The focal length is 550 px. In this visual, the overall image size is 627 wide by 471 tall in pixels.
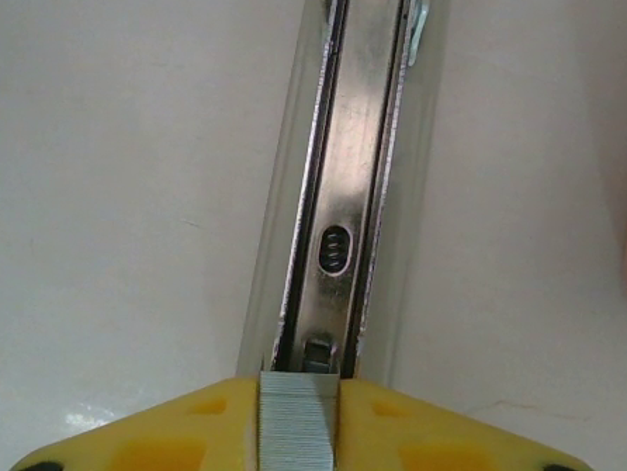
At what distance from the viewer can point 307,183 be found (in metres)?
0.103

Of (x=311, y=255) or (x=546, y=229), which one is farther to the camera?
(x=546, y=229)

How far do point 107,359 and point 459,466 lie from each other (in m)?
0.095

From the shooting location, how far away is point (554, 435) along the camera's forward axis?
4.98 inches

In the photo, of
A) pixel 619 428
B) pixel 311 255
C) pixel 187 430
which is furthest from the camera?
pixel 619 428

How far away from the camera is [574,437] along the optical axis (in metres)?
0.126

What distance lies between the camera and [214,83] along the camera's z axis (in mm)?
135

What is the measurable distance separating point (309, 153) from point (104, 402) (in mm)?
84

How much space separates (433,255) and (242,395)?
0.063 m

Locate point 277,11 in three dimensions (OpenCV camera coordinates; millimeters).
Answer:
(-9, -55, 133)

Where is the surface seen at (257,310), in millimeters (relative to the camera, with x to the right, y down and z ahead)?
(-13, 18, 133)

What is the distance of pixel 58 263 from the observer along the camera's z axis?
0.454 feet

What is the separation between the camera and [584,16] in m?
0.126

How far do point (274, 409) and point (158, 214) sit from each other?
0.062 metres

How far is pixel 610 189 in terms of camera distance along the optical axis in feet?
0.412

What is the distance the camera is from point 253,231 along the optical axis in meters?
0.133

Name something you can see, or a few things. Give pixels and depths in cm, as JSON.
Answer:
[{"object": "table", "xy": [59, 153], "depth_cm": 13.8}, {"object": "stapler", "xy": [360, 153], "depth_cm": 10.3}]

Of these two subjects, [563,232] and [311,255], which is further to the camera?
[563,232]
